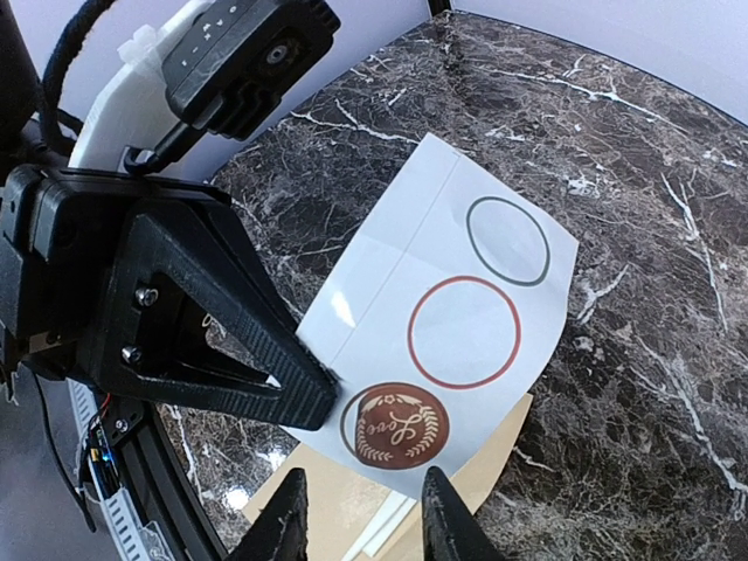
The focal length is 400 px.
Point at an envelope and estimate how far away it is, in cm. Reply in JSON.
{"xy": [340, 514], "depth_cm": 26.3}
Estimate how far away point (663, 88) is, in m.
0.364
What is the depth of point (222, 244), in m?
0.119
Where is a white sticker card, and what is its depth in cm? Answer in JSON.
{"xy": [450, 309], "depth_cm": 10.8}
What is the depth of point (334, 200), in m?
0.424
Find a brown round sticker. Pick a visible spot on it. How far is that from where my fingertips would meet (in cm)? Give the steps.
Where the fingertips would meet: at (365, 484), depth: about 9.4 cm
Brown round sticker: at (400, 427), depth: about 11.0 cm
Ahead = object depth - fingertip depth = 11.0 - 9.4 = 1.6 cm
Right of the fingertips: about 1.0 cm
Down from the fingertips: about -1.0 cm
Straight-line distance = sqrt(ahead^2 + right^2 + down^2) = sqrt(1.6^2 + 1.0^2 + (-1.0)^2) = 2.1 cm
